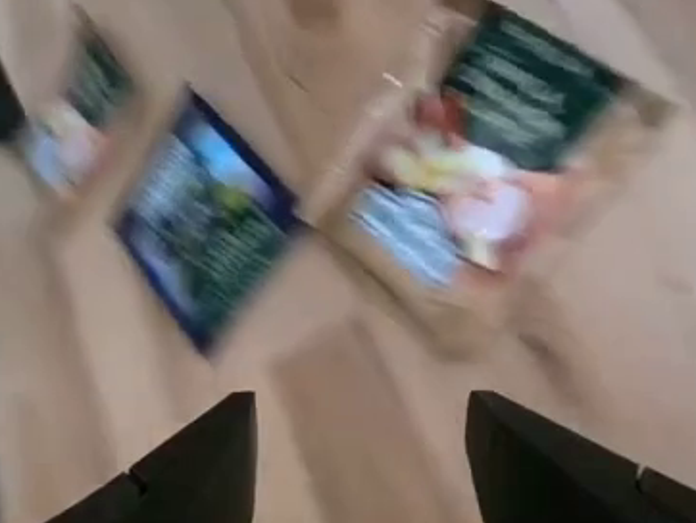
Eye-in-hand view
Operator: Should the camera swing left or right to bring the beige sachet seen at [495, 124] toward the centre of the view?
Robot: right
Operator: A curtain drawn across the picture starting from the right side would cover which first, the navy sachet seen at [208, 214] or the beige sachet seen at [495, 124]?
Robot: the beige sachet
